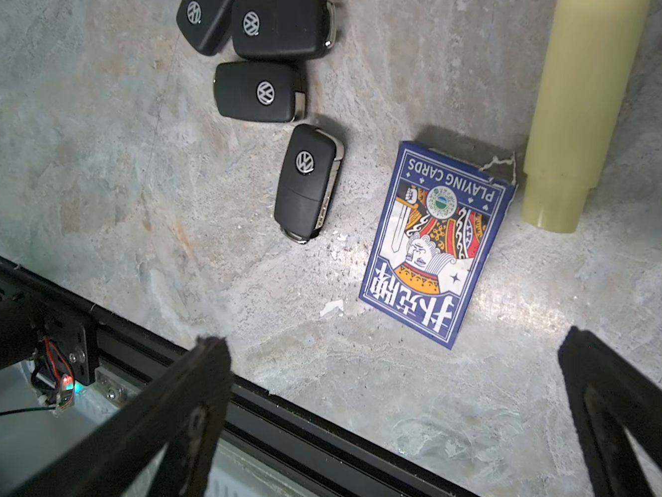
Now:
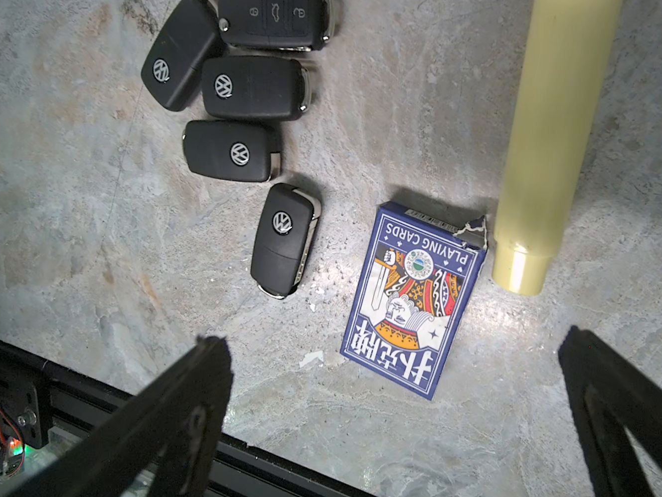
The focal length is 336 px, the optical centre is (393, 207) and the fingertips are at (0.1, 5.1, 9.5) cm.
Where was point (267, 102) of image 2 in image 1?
[292, 38]
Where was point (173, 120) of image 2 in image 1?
[205, 67]
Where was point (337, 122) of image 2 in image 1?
[362, 60]
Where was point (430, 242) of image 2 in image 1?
[454, 177]
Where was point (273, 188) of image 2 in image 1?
[296, 129]
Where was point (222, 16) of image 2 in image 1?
out of view
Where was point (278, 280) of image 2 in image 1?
[300, 222]
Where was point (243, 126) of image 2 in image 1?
[269, 64]
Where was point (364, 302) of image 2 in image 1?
[384, 243]
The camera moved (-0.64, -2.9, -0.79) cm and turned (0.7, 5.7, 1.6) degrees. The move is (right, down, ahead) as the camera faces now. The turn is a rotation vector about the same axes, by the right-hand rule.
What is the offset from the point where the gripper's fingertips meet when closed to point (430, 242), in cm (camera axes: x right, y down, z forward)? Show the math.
In image 1: (454, 177)
Lens distortion: small, but non-square pixels can throw off triangulation
Depth by eye: about 17.7 cm
Right of the camera: about 2.0 cm
Down from the camera: about 1.7 cm
Offset = (right, down, depth) - fingertips = (2.0, 1.7, 17.7) - (0.1, 5.1, 9.5) = (1.9, -3.4, 8.2) cm
If I closed now, would that point be between the fingertips? no
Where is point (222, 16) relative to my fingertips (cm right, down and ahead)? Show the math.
In image 1: out of view, so can't triangulate
Depth by eye: about 19.5 cm
Right of the camera: about -10.0 cm
Down from the camera: about -10.3 cm
Offset = (right, down, depth) - fingertips = (-10.0, -10.3, 19.5) - (0.1, 5.1, 9.5) = (-10.1, -15.4, 10.0) cm
If I closed now, would that point be between the fingertips? no
